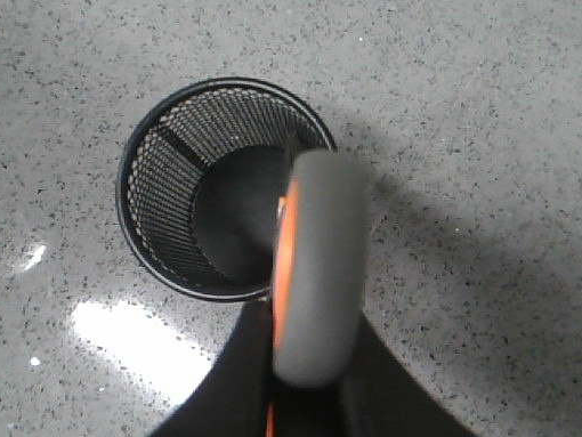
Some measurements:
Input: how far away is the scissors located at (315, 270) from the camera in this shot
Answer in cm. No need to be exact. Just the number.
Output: 7
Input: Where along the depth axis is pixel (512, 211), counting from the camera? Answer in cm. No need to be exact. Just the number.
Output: 30
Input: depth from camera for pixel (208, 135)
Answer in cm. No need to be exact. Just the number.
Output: 27
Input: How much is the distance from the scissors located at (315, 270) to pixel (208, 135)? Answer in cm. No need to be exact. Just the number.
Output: 20
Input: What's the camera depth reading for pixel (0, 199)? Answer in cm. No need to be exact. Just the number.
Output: 32
